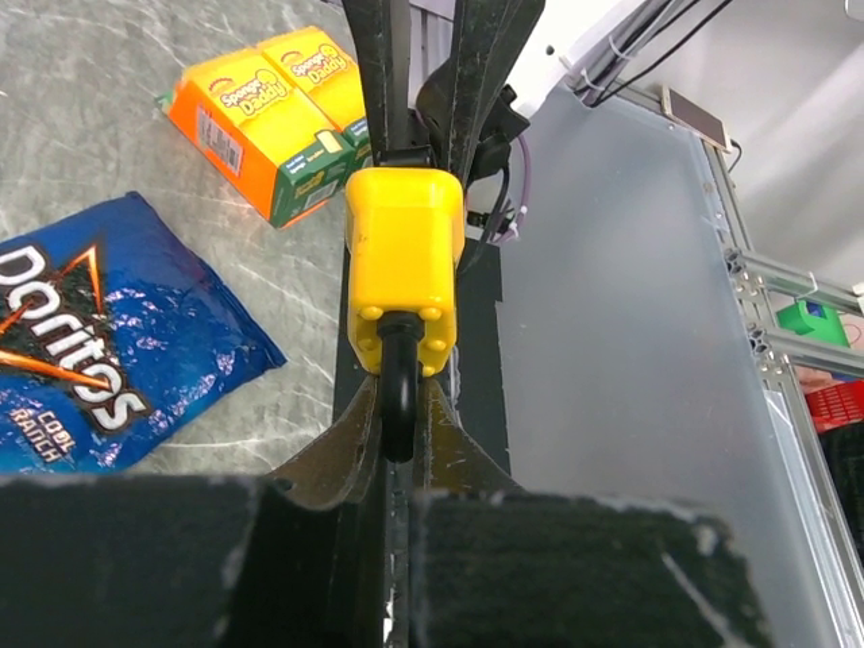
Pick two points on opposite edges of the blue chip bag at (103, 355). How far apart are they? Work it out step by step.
True span ≈ 15.9 cm
Edge pixels: (24, 237), (160, 440)
Span in the image = √((160 − 24)² + (440 − 237)²) = 244 px
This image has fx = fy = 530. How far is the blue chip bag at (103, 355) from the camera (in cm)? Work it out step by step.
Distance from the camera = focal length × true span / span in the image = 530 × 15.9 / 244 = 34.5 cm
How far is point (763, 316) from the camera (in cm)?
72.0
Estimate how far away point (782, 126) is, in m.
0.958
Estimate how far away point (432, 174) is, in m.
0.119
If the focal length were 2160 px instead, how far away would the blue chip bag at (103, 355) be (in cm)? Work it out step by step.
Distance from the camera = focal length × true span / span in the image = 2160 × 15.9 / 244 = 140.8 cm
